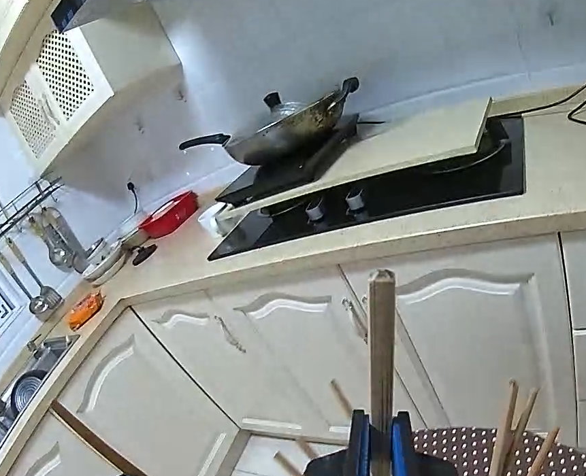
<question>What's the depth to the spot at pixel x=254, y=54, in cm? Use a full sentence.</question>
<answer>The range from the camera to the spot at pixel x=254, y=54 is 124.0 cm.</answer>
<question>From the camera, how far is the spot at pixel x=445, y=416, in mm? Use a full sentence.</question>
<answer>The spot at pixel x=445, y=416 appears at a camera distance of 932 mm.</answer>
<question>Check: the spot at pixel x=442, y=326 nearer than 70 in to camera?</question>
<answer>Yep.</answer>
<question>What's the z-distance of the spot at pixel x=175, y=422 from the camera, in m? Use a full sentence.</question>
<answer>The z-distance from the camera to the spot at pixel x=175, y=422 is 1.294 m.</answer>
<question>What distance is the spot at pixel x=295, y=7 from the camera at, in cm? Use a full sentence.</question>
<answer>The camera sees the spot at pixel x=295, y=7 at a depth of 109.7 cm.</answer>
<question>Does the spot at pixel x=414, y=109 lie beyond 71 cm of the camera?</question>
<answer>Yep.</answer>
